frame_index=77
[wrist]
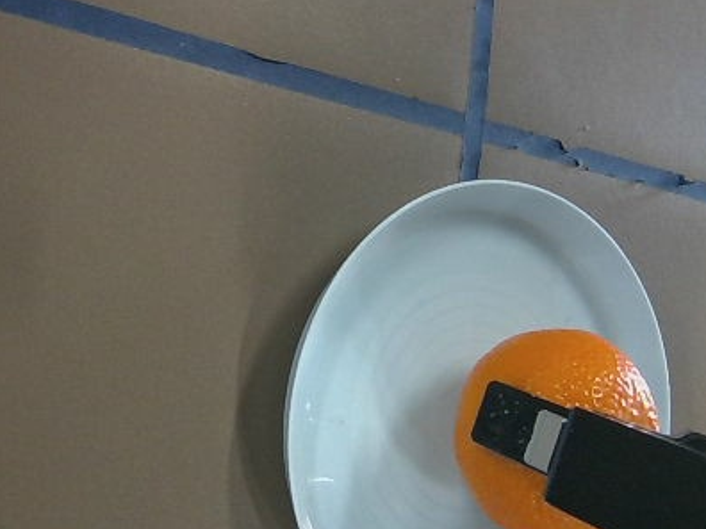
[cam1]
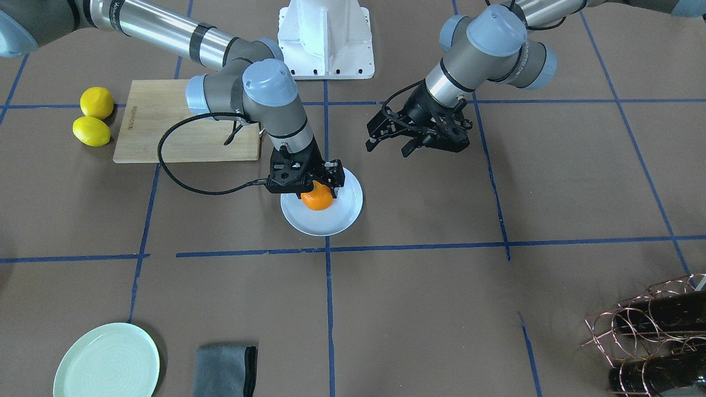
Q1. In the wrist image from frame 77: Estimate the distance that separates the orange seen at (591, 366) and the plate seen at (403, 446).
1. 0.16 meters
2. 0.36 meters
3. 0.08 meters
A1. 3

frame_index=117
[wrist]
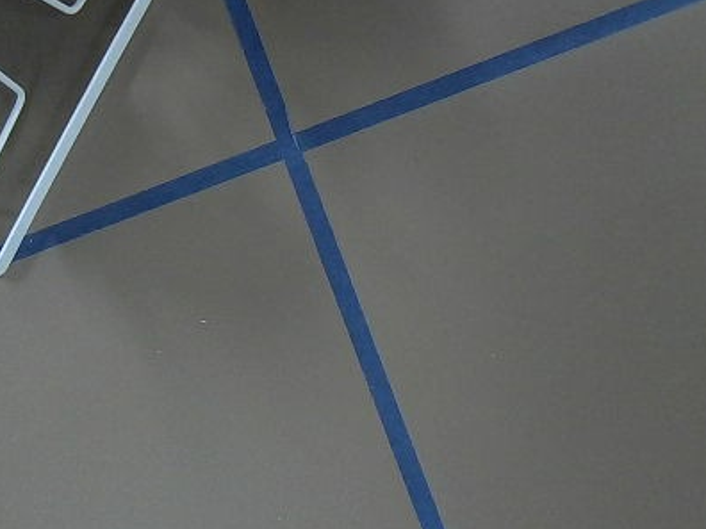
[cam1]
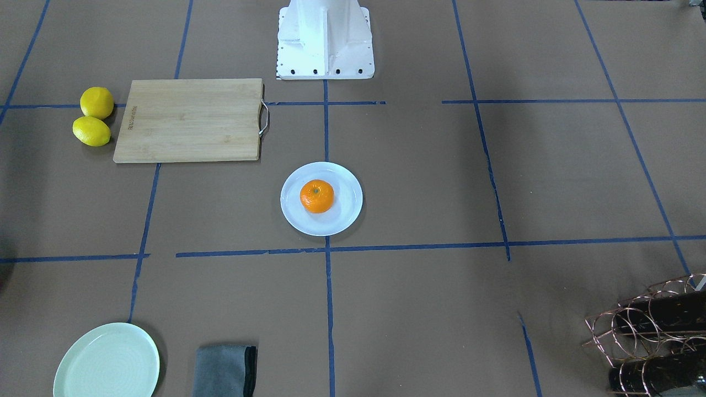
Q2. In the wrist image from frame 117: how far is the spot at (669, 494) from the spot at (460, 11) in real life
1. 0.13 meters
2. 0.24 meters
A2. 2

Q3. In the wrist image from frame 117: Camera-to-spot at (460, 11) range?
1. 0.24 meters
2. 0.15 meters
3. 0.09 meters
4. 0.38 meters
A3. 4

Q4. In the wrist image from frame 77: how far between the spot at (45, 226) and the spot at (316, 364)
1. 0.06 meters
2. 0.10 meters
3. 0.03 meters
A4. 2

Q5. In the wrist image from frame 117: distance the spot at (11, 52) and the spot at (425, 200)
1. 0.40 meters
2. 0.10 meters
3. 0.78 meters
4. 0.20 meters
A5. 4

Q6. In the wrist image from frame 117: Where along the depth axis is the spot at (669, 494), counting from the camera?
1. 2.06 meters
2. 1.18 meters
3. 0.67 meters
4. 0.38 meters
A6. 4

